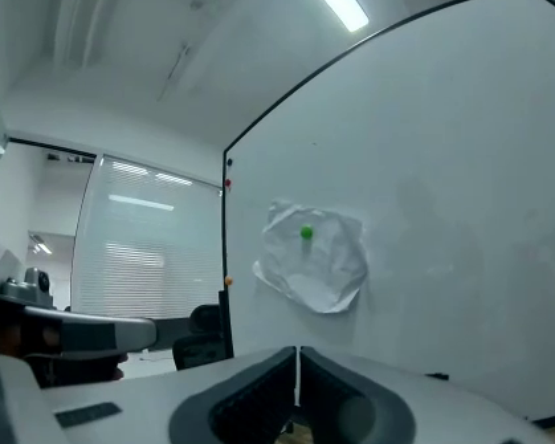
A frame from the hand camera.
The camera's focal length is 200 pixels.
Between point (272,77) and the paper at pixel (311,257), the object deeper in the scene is point (272,77).
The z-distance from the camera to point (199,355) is 0.9 m.
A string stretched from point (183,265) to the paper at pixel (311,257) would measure 1.8 m.
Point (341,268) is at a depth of 0.4 m.
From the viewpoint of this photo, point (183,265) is 1.8 m away.
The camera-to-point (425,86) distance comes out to 0.3 m.
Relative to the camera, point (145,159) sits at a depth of 1.9 m.
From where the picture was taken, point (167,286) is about 1.7 m away.
